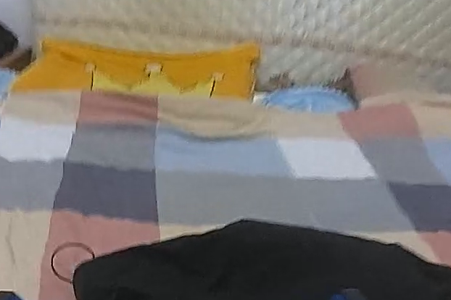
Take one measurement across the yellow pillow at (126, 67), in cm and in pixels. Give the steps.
Physical size ≈ 59.8 cm
Edges: (30, 65), (254, 71)
Size in the image = √((254 - 30)² + (71 - 65)²) = 224 px
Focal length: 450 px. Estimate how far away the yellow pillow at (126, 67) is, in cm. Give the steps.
Depth = focal length × physical size / size in the image = 450 × 59.8 / 224 = 120.1 cm
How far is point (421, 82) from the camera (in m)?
1.150
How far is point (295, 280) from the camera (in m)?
0.375
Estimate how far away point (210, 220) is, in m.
0.709
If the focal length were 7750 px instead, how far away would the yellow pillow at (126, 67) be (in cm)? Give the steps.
Depth = focal length × physical size / size in the image = 7750 × 59.8 / 224 = 2069.0 cm
